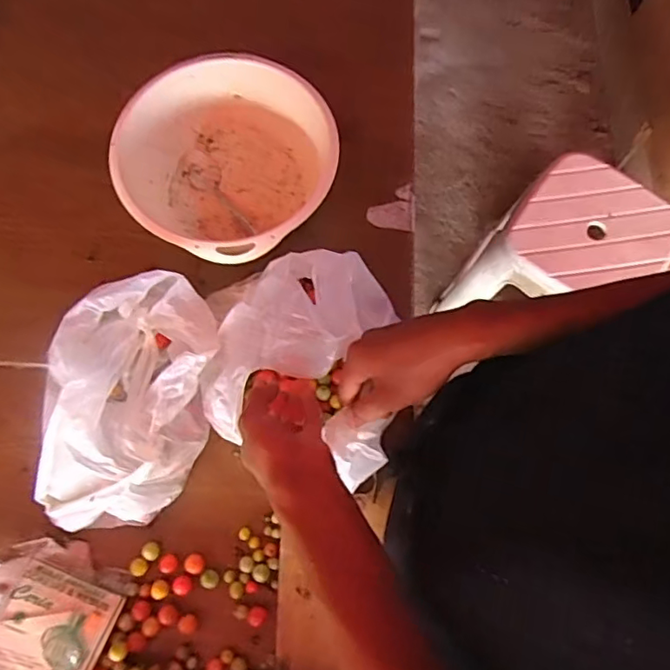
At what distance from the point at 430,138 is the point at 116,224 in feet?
3.85

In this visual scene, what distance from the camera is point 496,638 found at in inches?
12.27

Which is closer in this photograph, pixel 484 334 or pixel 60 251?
pixel 484 334

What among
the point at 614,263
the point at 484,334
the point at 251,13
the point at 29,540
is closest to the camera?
the point at 484,334

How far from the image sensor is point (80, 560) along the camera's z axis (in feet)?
1.94

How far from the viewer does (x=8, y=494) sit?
61.2 cm

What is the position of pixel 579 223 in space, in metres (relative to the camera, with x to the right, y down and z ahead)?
(0.451, -0.205, 1.041)

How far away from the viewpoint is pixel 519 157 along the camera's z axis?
5.361 ft

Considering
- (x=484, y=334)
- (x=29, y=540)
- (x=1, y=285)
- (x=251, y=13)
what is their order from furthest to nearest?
1. (x=251, y=13)
2. (x=1, y=285)
3. (x=29, y=540)
4. (x=484, y=334)

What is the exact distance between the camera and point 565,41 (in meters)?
1.78

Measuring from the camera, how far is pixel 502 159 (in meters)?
1.63

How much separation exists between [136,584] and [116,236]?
15.77 inches

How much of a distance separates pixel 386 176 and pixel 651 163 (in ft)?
3.54

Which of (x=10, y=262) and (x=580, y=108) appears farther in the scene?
(x=580, y=108)

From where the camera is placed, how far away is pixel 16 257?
2.275 ft

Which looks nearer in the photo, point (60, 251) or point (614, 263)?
point (60, 251)

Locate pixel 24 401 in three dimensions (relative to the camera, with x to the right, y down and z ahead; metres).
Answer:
(-0.351, 0.076, 0.640)

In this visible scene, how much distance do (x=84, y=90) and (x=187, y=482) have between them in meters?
0.54

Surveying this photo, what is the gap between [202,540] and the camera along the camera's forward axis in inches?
24.14

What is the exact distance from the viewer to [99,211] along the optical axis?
704mm

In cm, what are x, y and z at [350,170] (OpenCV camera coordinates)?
(2.0, -21.5, 73.8)

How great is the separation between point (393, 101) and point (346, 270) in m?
0.35

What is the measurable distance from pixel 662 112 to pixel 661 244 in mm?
599
